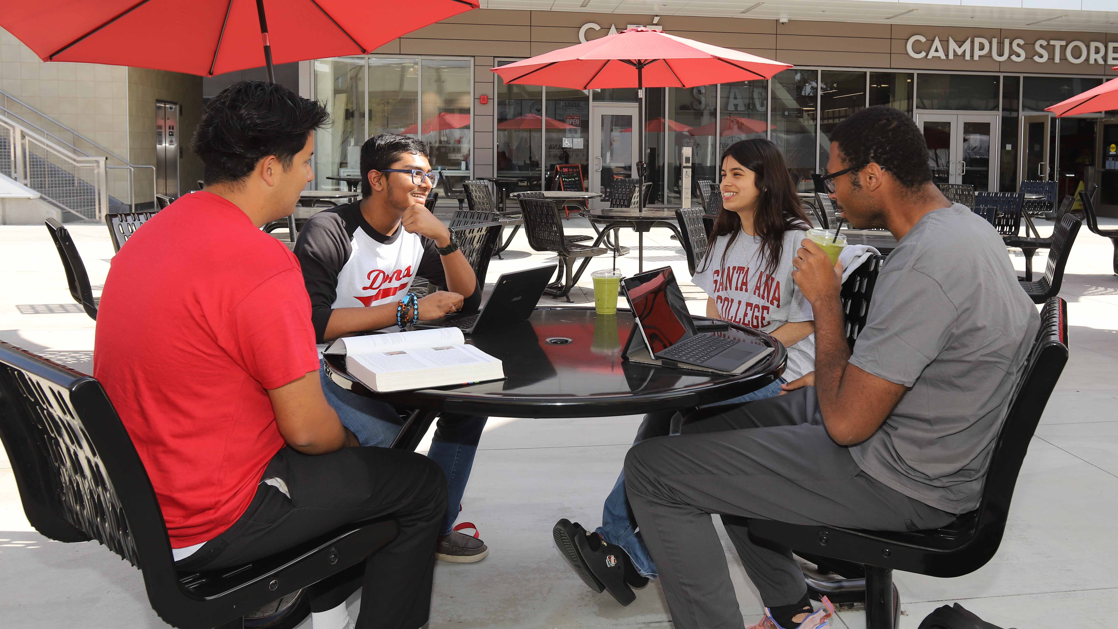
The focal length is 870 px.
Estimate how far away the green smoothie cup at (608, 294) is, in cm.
295.5
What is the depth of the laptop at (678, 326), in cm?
235.7
